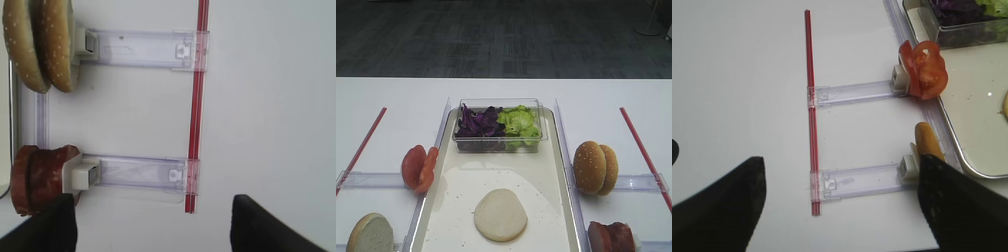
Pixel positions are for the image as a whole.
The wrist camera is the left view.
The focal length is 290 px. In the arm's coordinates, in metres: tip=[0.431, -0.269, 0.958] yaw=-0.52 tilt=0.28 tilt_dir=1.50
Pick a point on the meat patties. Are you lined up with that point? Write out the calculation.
Meat patties: at (41, 178)
Where the gripper would land: (175, 144)
Gap right in the picture ≈ -0.116 m
Gap up in the picture ≈ -0.024 m
Picture right, in the arm's axes = (cos(yaw), sin(yaw)) = (cos(-0.52), sin(-0.52)) = (0.868, -0.497)
Picture up, in the arm's axes = (-sin(yaw), cos(yaw)) = (0.497, 0.868)
Move = gap right · picture right + gap up · picture up = -0.116 · (0.868, -0.497) + (-0.024) · (0.497, 0.868) = (-0.113, 0.037) m
Target = tip + move = (0.431, -0.269) + (-0.113, 0.037) = (0.318, -0.232) m
Distance to move = √((-0.113)² + 0.037²) = 0.119 m
Lined up (within 0.02 m)? 0.119 ≥ 0.02, so no
